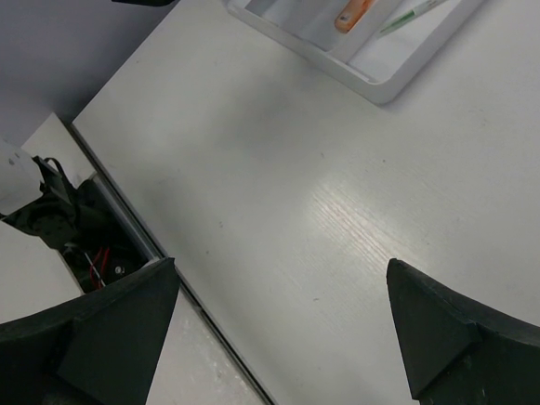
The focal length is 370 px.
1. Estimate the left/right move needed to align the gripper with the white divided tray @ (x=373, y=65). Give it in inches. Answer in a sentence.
I need to move sideways to line up with the white divided tray @ (x=373, y=65), and the move is 4.0 in to the right.
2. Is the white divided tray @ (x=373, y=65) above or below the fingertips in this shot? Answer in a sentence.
The white divided tray @ (x=373, y=65) appears above the fingertips in the shot.
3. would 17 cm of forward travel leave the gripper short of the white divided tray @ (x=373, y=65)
Yes
